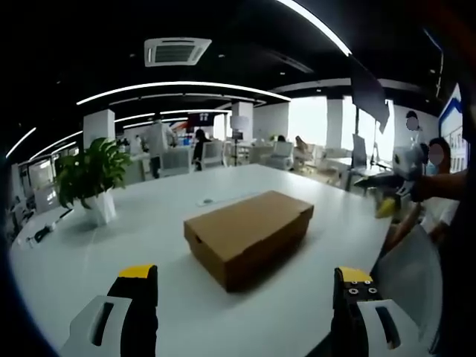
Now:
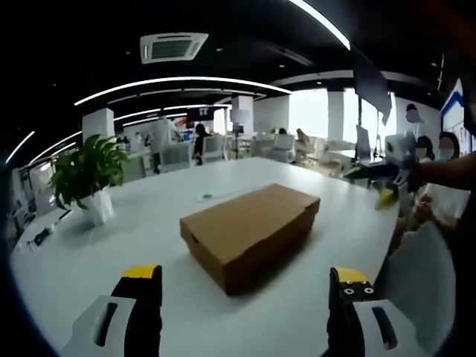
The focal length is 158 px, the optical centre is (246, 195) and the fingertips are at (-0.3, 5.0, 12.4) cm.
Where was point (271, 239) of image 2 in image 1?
[268, 241]
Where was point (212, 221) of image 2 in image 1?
[214, 224]
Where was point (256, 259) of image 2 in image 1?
[253, 259]
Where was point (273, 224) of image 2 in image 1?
[270, 228]
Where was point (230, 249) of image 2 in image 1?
[231, 249]
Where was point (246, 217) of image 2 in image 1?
[245, 221]
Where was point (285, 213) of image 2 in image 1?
[282, 218]
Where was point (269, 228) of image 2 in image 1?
[266, 231]
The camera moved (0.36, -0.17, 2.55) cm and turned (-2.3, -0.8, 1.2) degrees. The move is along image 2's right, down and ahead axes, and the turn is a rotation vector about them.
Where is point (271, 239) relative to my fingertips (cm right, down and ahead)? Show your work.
Match in image 1: (268, 241)
Lens distortion: small
Corrected for the turn = (268, 241) rotated by (2.3, 0.8, -1.2) degrees = (271, 234)
Shift in y = 234 − 239 = -5 px, too small to triangulate
Depth by eye ≈ 26.3 cm
Right of the camera ≈ 4.4 cm
Down from the camera ≈ 7.5 cm
Offset = (right, down, depth) − fingertips = (4.4, 7.5, 26.3) − (-0.3, 5.0, 12.4) = (4.7, 2.5, 13.9) cm
If I closed now, would that point be between the fingertips? no
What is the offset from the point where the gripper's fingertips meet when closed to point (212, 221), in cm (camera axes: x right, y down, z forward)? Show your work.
Match in image 1: (214, 224)
Lens distortion: small
Corrected for the turn = (214, 224) rotated by (2.3, 0.8, -1.2) degrees = (217, 218)
Shift in x = 217 − 212 = 5 px, too small to triangulate
Depth by eye ≈ 29.1 cm
Right of the camera ≈ -6.4 cm
Down from the camera ≈ 4.9 cm
Offset = (right, down, depth) − fingertips = (-6.4, 4.9, 29.1) − (-0.3, 5.0, 12.4) = (-6.1, -0.1, 16.7) cm
If I closed now, would that point be between the fingertips? no
